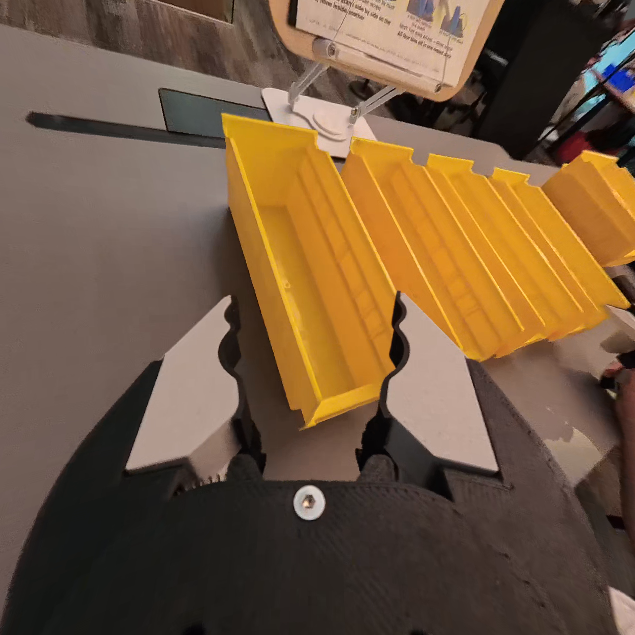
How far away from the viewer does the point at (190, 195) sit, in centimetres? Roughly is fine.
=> approximately 33 cm
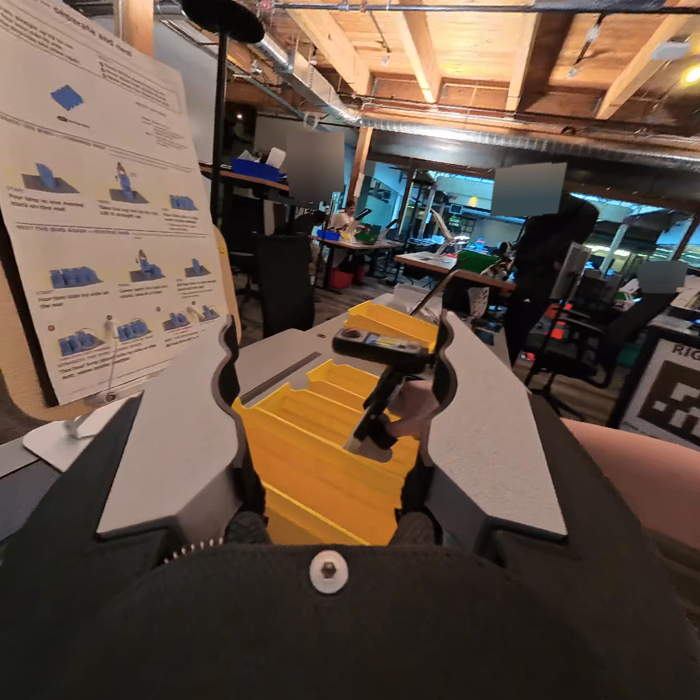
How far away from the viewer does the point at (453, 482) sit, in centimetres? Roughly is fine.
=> approximately 7 cm
